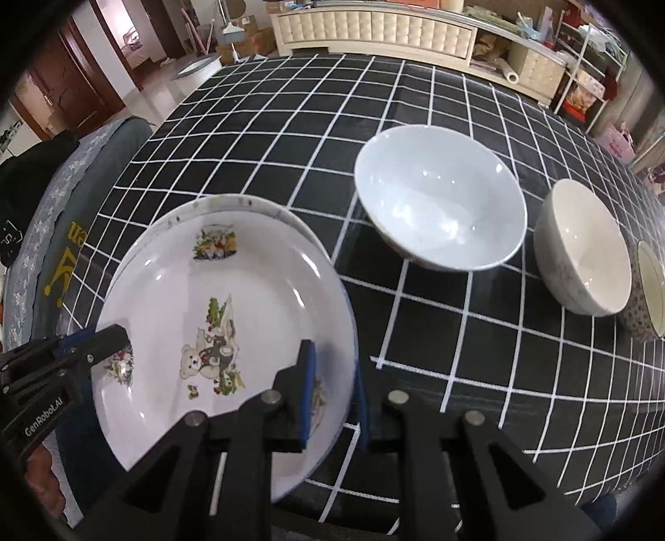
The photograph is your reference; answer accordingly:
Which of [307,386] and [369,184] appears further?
[369,184]

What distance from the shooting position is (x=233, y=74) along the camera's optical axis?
31.0 cm

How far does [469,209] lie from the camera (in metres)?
0.156

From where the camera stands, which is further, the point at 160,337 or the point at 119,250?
the point at 119,250

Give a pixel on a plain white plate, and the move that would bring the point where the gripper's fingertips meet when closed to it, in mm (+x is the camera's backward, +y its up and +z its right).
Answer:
[233,204], offset (-18, 86, -64)

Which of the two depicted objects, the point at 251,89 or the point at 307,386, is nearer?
the point at 307,386

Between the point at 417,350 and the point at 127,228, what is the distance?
1.007 ft

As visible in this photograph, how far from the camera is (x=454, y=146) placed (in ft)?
0.478

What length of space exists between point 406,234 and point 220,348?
0.137m

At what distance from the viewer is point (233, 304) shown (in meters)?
0.144

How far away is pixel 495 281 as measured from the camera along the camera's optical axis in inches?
6.28

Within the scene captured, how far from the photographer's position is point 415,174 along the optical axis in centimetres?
15.9

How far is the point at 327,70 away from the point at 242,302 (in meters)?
0.349

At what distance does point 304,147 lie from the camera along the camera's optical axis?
216mm

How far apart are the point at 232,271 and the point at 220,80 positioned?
40.8 centimetres

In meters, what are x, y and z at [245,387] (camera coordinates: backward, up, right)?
(-0.128, -0.059, -0.049)

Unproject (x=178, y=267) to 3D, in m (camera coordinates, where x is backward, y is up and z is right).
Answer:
(-0.152, 0.010, -0.106)

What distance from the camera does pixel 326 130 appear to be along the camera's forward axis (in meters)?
0.222
